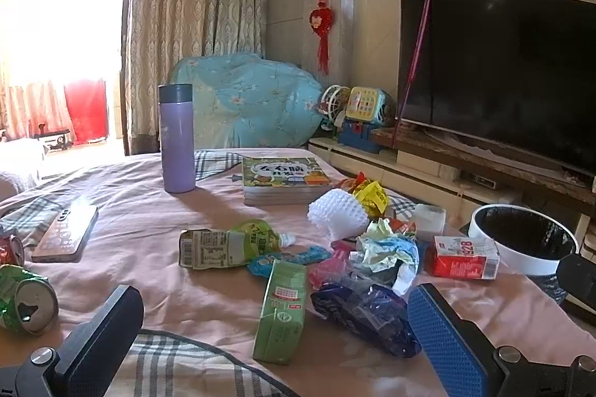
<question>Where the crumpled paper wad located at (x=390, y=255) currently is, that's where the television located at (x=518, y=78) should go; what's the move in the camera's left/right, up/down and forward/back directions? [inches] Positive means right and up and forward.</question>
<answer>[-35.3, -21.6, -27.5]</answer>
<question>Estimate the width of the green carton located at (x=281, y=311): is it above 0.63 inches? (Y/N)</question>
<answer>Y.</answer>
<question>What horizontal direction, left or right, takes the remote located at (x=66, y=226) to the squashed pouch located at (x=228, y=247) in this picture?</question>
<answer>right</answer>
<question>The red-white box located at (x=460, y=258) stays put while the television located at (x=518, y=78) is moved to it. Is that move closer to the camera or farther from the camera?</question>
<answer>closer</answer>
